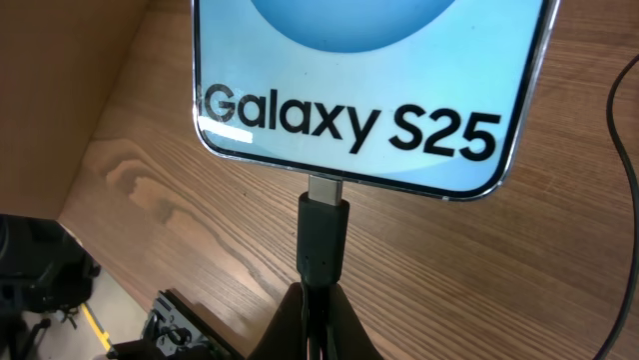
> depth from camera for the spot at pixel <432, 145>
~6.1 centimeters
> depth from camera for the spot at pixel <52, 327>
~190.3 centimeters
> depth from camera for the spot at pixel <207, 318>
~48.1 centimeters
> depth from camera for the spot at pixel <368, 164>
~6.6 centimeters
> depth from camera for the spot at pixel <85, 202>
~68.3 centimeters
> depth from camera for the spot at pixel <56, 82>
~62.7 centimeters
